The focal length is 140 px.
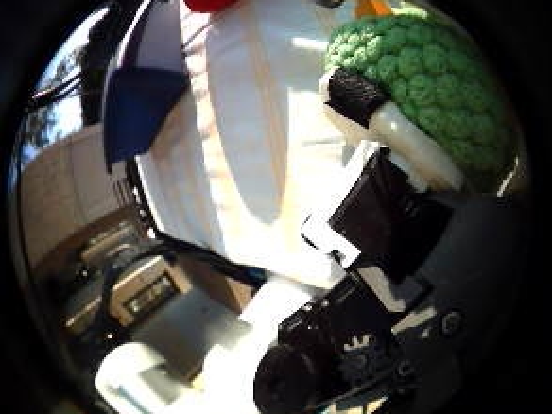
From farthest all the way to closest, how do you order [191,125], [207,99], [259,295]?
[259,295] > [191,125] > [207,99]

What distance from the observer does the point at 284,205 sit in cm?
12.5

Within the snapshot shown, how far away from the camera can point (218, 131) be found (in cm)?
12.6

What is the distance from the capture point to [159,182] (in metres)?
0.237

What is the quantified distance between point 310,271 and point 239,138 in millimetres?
147

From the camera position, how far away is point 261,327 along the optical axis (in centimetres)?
13.5

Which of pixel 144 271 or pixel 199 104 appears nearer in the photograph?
pixel 199 104

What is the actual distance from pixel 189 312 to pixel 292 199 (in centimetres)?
422.2

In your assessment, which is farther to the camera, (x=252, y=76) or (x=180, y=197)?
(x=180, y=197)

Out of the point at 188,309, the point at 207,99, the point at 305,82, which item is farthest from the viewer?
the point at 188,309

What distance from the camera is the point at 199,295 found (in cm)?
317.1

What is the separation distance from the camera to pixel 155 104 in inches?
4.35

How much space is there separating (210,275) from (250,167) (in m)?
2.864

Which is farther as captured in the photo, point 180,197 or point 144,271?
point 144,271

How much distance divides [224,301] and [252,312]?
340.1 centimetres

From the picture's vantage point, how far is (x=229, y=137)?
123mm

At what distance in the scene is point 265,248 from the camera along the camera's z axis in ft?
0.518

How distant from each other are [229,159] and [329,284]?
0.540 feet

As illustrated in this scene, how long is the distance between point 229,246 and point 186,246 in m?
0.082

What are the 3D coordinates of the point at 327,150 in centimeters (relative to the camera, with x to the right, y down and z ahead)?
(3.6, -3.9, 9.1)

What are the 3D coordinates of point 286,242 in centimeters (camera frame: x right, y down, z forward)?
(1.0, 3.6, 14.0)

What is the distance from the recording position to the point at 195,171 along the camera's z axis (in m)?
0.165

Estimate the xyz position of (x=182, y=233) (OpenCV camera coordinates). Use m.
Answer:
(-0.196, 0.057, 0.265)
